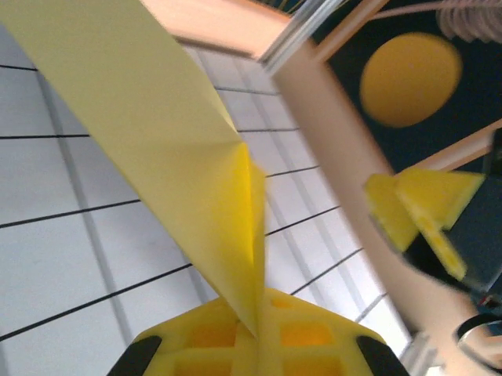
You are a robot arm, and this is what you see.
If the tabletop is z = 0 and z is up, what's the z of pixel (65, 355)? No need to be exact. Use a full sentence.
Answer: Measured up from the tabletop, pixel (65, 355) is at 0 inches.
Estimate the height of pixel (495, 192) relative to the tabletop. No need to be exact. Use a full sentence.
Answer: Measured up from the tabletop, pixel (495, 192) is at 13 inches.
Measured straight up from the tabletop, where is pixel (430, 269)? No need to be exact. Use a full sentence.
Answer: Measured up from the tabletop, pixel (430, 269) is at 10 inches.
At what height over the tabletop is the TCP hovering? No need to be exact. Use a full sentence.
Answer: The tool tip's height over the tabletop is 11 inches.
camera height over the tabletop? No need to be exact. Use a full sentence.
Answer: The lens's height over the tabletop is 14 inches.
